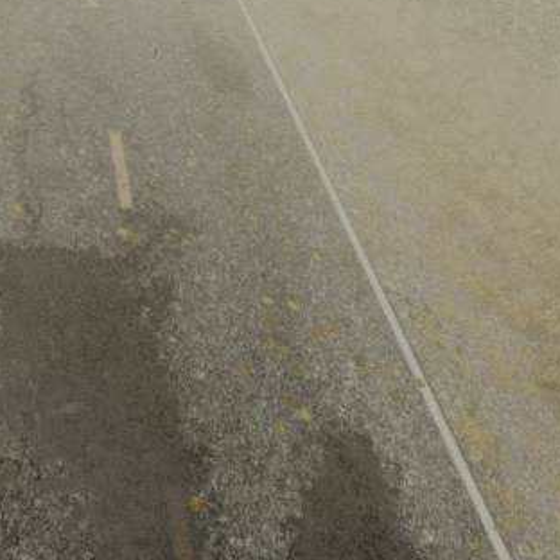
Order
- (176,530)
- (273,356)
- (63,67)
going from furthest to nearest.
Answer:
1. (63,67)
2. (273,356)
3. (176,530)

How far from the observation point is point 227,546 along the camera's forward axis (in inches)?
211

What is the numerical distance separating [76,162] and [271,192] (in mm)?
3010

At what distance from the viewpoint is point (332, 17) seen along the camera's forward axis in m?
14.4

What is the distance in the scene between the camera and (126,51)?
366 inches

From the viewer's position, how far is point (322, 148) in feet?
34.6

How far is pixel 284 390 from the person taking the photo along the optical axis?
670 cm

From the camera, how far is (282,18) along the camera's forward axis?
1332 cm

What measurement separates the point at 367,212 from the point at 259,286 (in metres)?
3.26

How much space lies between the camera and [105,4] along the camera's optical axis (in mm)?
9917

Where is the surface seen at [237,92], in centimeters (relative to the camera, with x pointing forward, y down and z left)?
(1014, -340, 80)

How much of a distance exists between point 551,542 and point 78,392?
570 centimetres

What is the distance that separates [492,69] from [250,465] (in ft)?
43.2

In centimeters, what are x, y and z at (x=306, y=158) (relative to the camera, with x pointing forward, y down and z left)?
(987, -209, -37)

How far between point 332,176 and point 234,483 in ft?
19.5

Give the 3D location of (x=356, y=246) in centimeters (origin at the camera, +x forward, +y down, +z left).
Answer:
(904, -54, -106)

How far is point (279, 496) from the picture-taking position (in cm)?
590

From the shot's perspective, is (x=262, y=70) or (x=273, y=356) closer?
(x=273, y=356)

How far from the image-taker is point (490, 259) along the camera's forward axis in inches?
423

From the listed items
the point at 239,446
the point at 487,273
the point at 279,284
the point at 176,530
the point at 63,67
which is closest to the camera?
the point at 176,530

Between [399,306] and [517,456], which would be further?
[399,306]

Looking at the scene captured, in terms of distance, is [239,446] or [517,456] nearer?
[239,446]

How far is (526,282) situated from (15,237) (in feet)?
26.3
